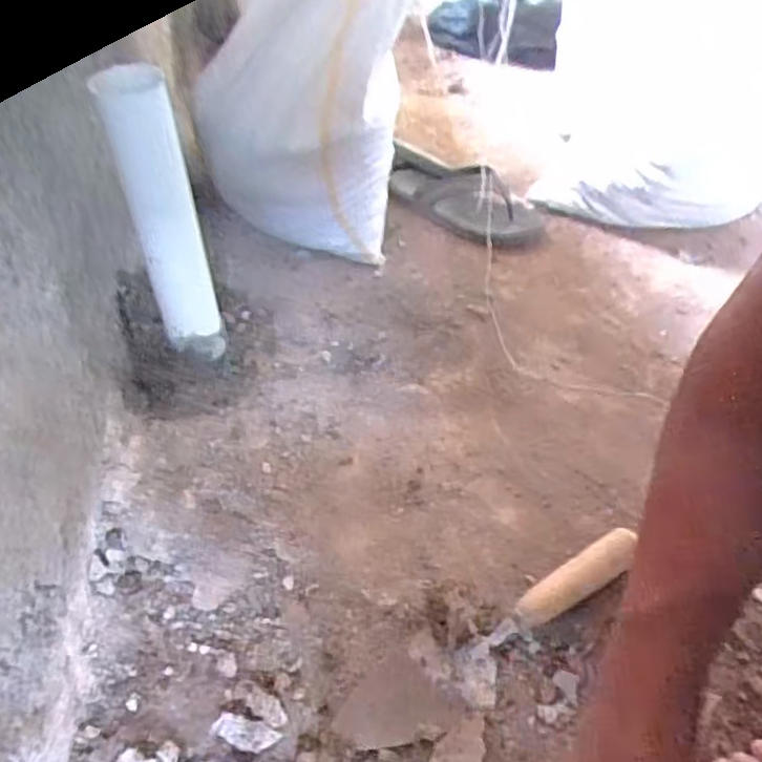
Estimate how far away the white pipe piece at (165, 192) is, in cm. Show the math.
Edges: (120, 64), (213, 360)
Physical size ≈ 30.2 cm
Size in the image = √((213 - 120)² + (360 - 64)²) = 310 px
Focal length ≈ 650 px
Depth = focal length × physical size / size in the image = 650 × 30.2 / 310 = 63.3 cm
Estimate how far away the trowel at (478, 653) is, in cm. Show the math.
Edges: (342, 736), (636, 535)
Physical size ≈ 31.1 cm
Size in the image = √((636 - 342)² + (736 - 535)²) = 356 px
Depth = focal length × physical size / size in the image = 650 × 31.1 / 356 = 56.8 cm
